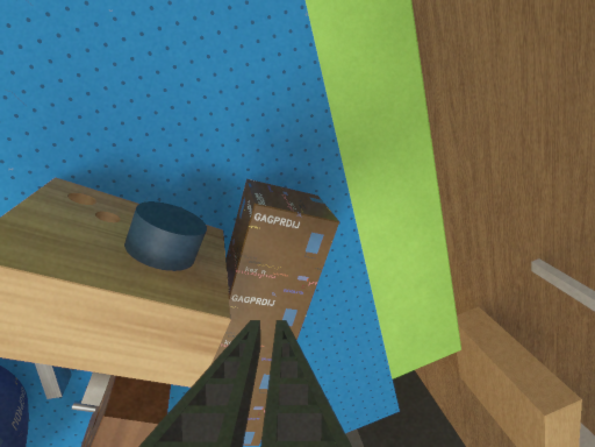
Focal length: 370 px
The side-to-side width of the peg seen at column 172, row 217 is 4 centimeters.
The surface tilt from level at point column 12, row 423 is 80 degrees.
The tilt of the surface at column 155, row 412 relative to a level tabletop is 90 degrees.
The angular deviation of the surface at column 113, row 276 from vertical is 0 degrees.
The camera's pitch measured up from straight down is 26 degrees.
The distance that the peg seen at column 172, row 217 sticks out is 2 centimeters.
